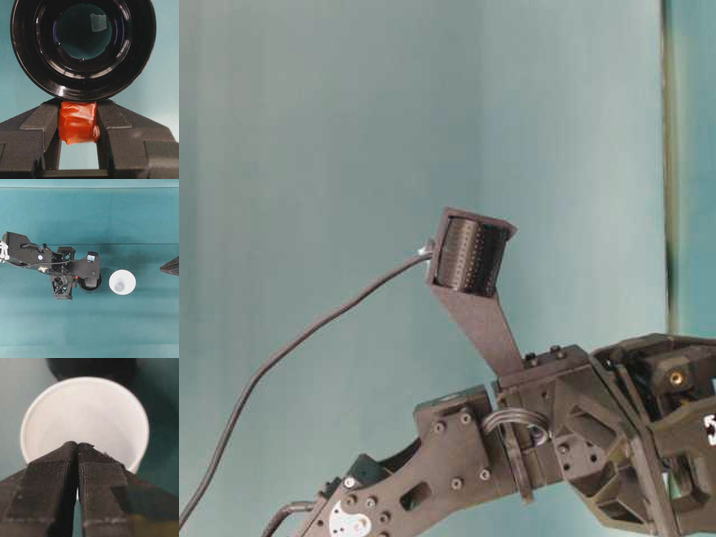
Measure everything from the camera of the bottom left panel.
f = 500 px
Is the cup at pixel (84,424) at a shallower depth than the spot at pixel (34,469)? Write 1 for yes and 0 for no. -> 0
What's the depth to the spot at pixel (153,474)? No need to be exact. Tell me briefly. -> The z-distance from the camera to the spot at pixel (153,474) is 36 centimeters.
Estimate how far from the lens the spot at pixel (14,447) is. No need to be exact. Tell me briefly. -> Looking through the camera, the spot at pixel (14,447) is about 39 centimeters away.
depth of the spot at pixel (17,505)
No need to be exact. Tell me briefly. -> The camera sees the spot at pixel (17,505) at a depth of 8 centimeters.
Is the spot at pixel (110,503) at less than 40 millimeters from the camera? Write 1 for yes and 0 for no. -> 0
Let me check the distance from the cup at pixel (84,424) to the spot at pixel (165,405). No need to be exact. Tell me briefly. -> Going straight from the cup at pixel (84,424) to the spot at pixel (165,405) covers 8 centimeters.
